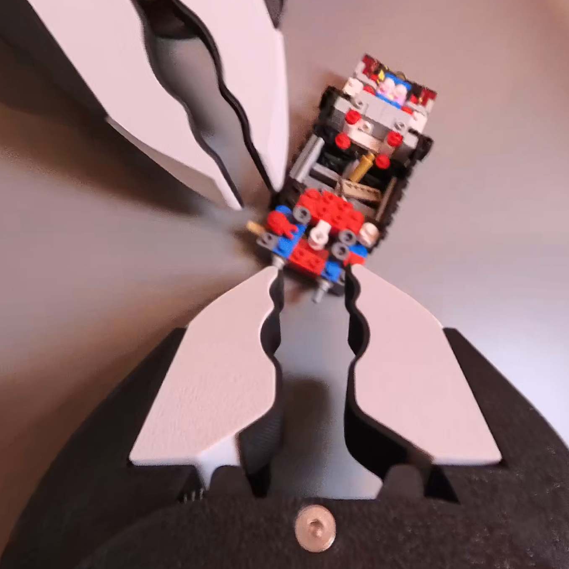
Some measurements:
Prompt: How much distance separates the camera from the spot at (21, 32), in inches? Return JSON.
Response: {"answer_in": 4.4}

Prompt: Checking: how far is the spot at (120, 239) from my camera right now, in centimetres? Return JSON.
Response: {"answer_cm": 16.3}

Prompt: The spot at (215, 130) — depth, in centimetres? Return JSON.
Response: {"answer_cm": 19.0}

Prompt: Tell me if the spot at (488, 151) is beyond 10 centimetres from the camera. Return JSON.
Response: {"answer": true}

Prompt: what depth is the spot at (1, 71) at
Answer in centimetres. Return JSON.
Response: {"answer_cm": 18.5}

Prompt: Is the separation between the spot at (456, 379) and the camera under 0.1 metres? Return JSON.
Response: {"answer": true}

